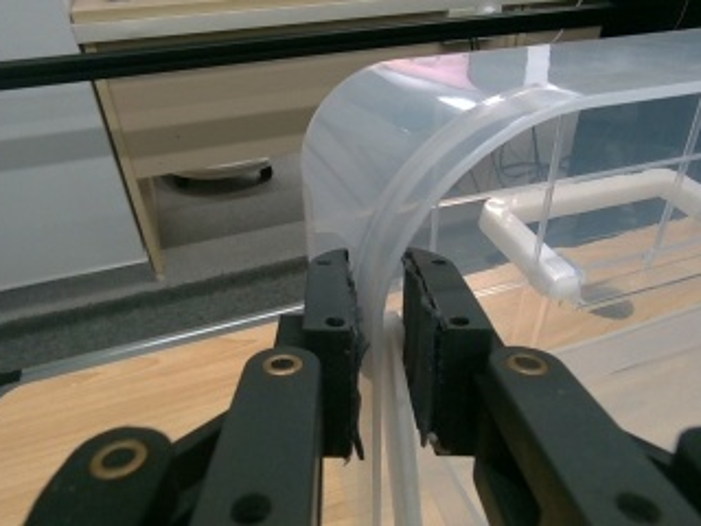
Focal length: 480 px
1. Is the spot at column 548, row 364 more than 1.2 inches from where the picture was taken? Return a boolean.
True
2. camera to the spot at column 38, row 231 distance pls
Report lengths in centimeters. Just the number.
121.0
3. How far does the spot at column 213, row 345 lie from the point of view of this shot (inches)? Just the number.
16.5
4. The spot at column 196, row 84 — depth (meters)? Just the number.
1.192
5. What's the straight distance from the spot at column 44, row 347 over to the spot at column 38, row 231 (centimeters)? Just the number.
30.5
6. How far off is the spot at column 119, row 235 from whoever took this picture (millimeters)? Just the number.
1303
